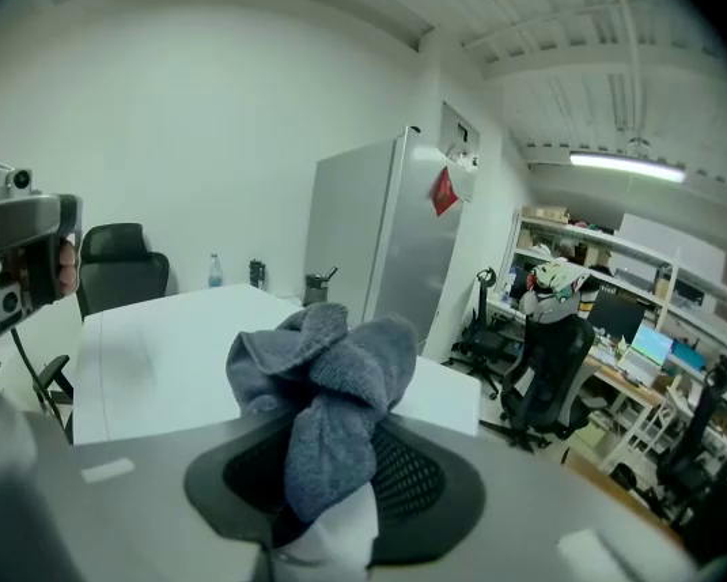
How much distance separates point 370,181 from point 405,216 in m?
0.185

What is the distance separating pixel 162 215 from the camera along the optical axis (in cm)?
69.1

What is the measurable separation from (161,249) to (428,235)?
1.240 m

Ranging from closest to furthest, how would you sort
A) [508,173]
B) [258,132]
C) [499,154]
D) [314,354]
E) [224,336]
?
[314,354] → [224,336] → [258,132] → [499,154] → [508,173]

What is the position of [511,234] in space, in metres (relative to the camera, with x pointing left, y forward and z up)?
(-1.972, 2.432, 0.770)

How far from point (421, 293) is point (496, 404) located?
1.576m

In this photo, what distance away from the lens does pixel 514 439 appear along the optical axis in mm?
1047

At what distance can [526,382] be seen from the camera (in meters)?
0.966

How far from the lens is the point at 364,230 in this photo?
0.731m

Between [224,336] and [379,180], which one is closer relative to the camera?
[224,336]

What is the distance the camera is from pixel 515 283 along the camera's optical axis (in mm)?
2249

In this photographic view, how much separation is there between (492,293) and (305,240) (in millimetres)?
2435

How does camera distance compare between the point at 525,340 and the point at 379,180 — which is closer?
the point at 379,180

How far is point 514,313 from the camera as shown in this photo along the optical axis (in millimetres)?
2007

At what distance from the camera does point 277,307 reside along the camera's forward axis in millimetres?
316

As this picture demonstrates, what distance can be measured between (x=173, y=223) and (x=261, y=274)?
522 millimetres

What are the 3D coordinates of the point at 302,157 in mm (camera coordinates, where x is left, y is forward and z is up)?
(313, 982, 731)

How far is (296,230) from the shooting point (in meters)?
1.096

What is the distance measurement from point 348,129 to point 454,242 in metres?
0.889

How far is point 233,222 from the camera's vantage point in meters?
0.900

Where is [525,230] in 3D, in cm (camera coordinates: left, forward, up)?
(-212.4, 233.0, 81.7)

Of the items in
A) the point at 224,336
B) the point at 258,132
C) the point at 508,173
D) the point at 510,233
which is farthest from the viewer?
the point at 510,233

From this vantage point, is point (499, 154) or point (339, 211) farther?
point (499, 154)
